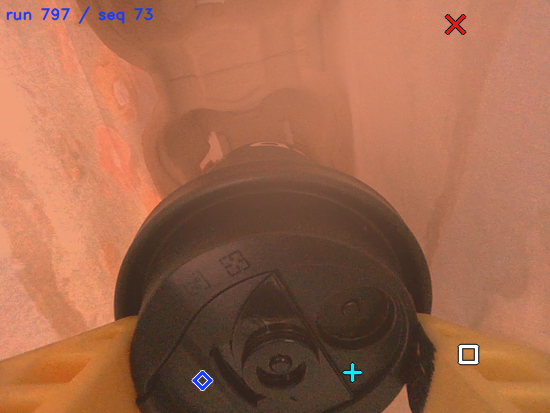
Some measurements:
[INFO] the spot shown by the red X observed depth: 18 cm.
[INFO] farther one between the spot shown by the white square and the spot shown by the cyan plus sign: The spot shown by the cyan plus sign.
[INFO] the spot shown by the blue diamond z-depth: 9 cm.
